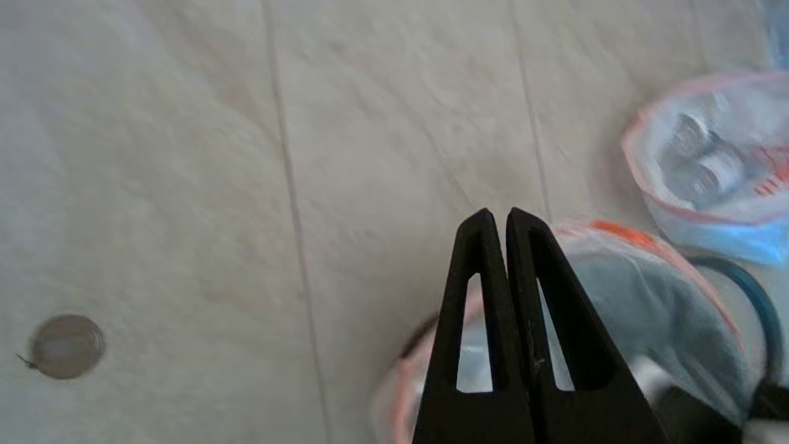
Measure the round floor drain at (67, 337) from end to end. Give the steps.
True size ≈ 6.0 cm
Opposite edges: (67, 315), (67, 379)
Apparent size = 379 - 315 = 64 px
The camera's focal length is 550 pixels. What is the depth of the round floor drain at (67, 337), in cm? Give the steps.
Distance = focal length * true size / apparent size = 550 * 6.0 / 64 = 51.6 cm
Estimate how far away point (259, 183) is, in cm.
59.0
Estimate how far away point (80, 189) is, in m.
0.532
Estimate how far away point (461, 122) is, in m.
0.677
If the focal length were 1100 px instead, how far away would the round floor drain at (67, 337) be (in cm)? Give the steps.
Distance = focal length * true size / apparent size = 1100 * 6.0 / 64 = 103.1 cm
